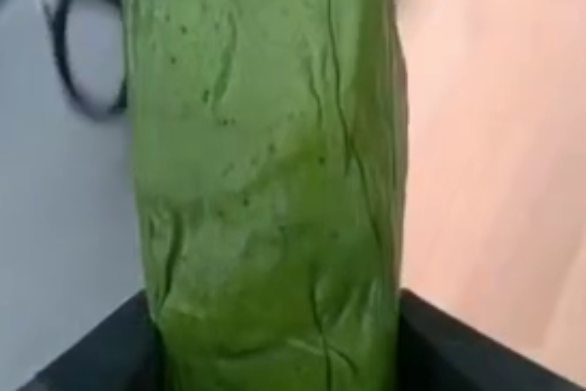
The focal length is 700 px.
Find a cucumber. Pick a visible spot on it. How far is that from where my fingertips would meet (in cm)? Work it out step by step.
Where the fingertips would meet: pixel (271, 330), depth ≈ 11.0 cm
Cucumber: pixel (262, 138), depth ≈ 7.9 cm
Forward = object depth - fingertip depth = 7.9 - 11.0 = -3.1 cm
Right of the fingertips ≈ -0.4 cm
Down from the fingertips ≈ -2.7 cm
Distance = √(forward² + right² + down²) = √((-3.1)² + (-0.4)² + (-2.7)²) = 4.1 cm
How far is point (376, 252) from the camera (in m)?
0.083
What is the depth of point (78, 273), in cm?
130.2
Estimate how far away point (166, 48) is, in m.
0.081
